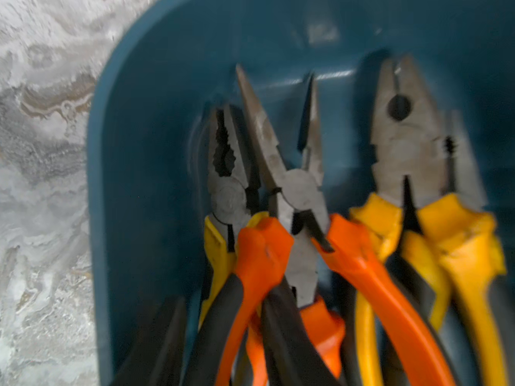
Could you tell me how far to the left or right the yellow-handled pliers seen at 455,257 is from the fingers in metres?
0.088 metres right.
Along the approach vector, what's the offset from the TCP to the yellow-handled pliers seen at 455,257 in metres?
Approximately 0.010 metres.
